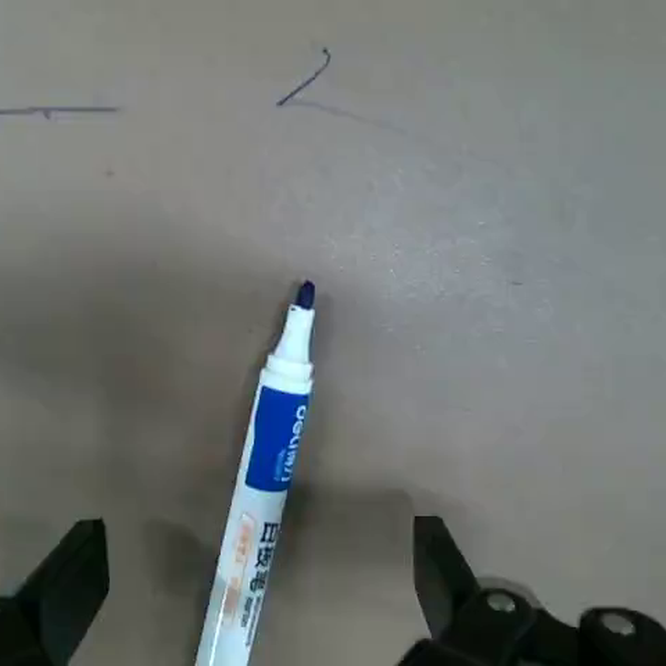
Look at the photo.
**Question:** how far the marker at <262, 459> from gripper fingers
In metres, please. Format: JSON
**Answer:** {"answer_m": 0.022}

